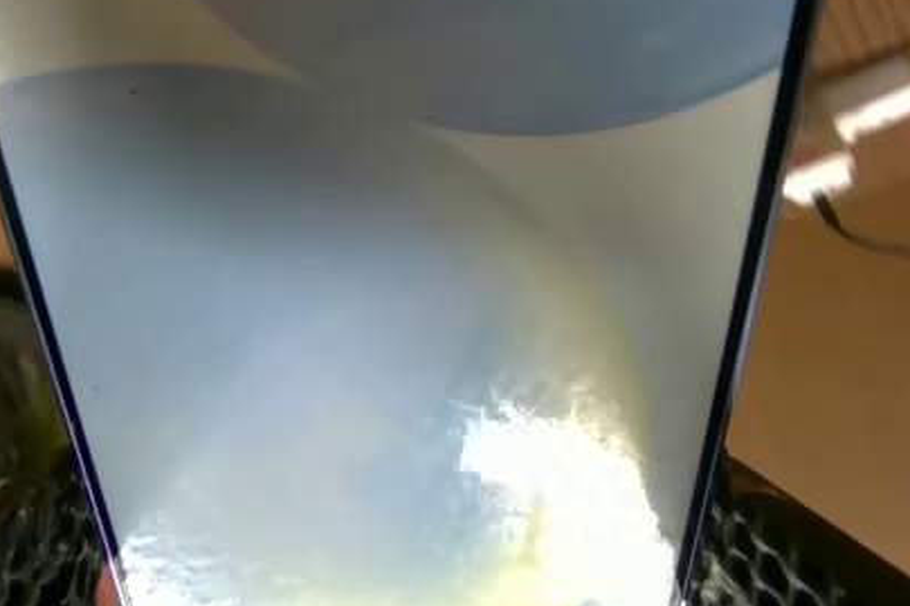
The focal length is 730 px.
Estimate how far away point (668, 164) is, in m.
0.067
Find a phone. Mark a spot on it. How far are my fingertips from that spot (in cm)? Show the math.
Where the fingertips would meet: at (403, 488), depth ≈ 9.5 cm
Phone: at (380, 90), depth ≈ 6.5 cm
Forward = object depth - fingertip depth = 6.5 - 9.5 = -3.0 cm
Right of the fingertips ≈ -0.2 cm
Down from the fingertips ≈ -4.6 cm
Distance = sqrt(forward^2 + right^2 + down^2) = sqrt((-3.0)^2 + (-0.2)^2 + (-4.6)^2) = 5.5 cm
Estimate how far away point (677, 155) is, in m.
0.067
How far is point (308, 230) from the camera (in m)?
0.072
